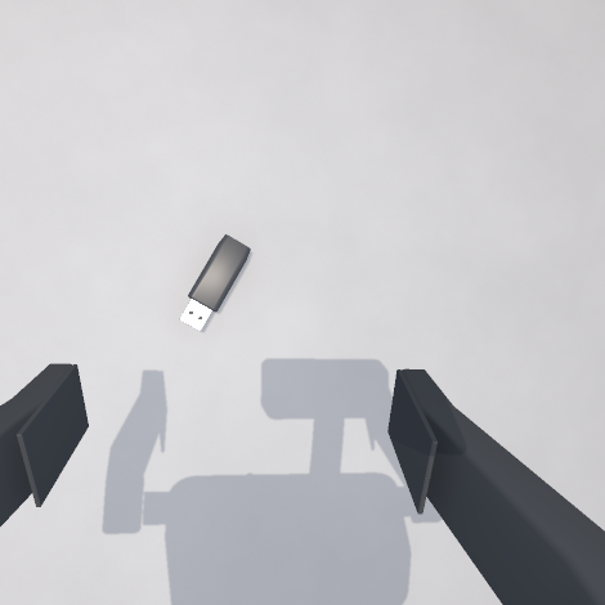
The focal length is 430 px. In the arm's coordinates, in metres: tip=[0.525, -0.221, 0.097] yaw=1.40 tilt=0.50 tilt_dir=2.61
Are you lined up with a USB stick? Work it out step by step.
USB stick: pixel (215, 281)
Going straight down, the gripper lands at: (218, 371)
Gap right in the picture ≈ -0.003 m
Gap up in the picture ≈ 0.045 m
Picture right, in the arm's axes = (cos(yaw), sin(yaw)) = (cos(1.40), sin(1.40)) = (0.170, 0.985)
Picture up, in the arm's axes = (-sin(yaw), cos(yaw)) = (-0.985, 0.170)
Move = gap right · picture right + gap up · picture up = -0.003 · (0.170, 0.985) + 0.045 · (-0.985, 0.170) = (-0.045, 0.005) m
Target = tip + move = (0.525, -0.221) + (-0.045, 0.005) = (0.480, -0.216) m
Length of the move = √((-0.045)² + 0.005²) = 0.045 m
Lined up (within 0.02 m)? 0.045 ≥ 0.02, so no
